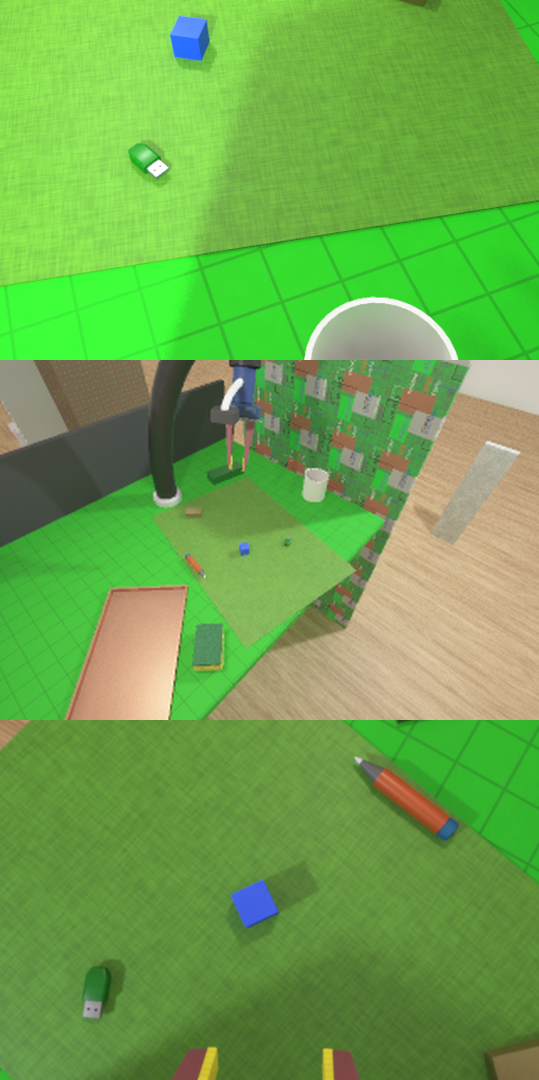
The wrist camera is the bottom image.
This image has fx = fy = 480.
To be in line with the cube at pixel <254, 904>, the fingertips should slide 2.8 cm left.
To be in line with the block at pixel <527, 1061>, the fingertips should slide 16.0 cm right.
To be in line with the USB stick, the fingertips should slide 14.2 cm left.
To be in line with the marker, the fingertips should slide 8.4 cm right.
The USB stick lies ahead of the gripper tips, along the gripper axis, by 19.6 cm.
